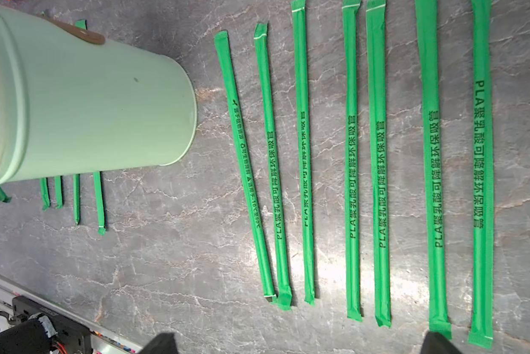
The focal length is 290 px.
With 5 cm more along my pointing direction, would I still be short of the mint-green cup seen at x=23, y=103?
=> yes
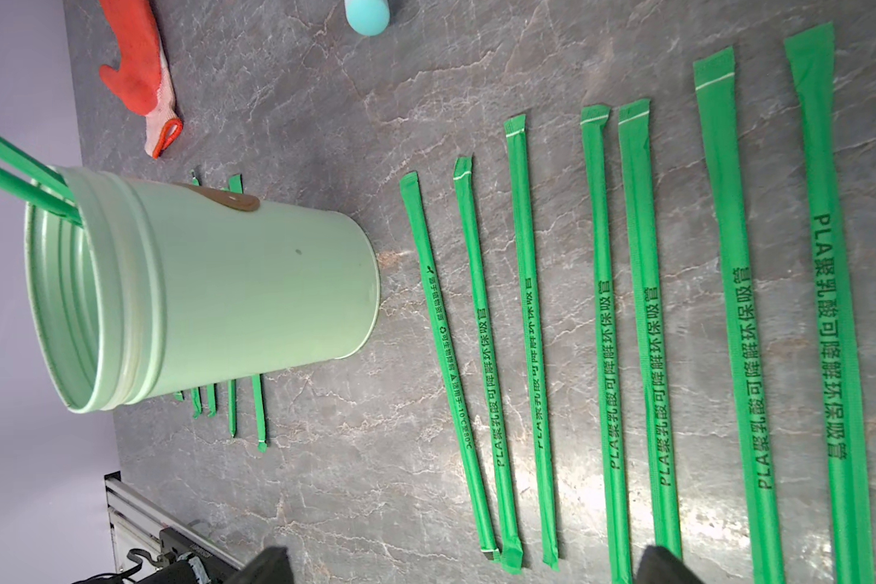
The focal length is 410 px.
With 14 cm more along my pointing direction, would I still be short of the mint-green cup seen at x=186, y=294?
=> no
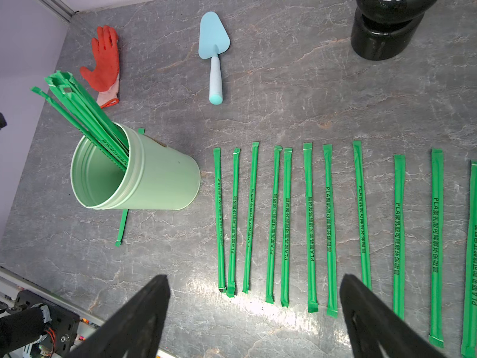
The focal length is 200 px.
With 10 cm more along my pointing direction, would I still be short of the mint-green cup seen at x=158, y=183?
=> yes
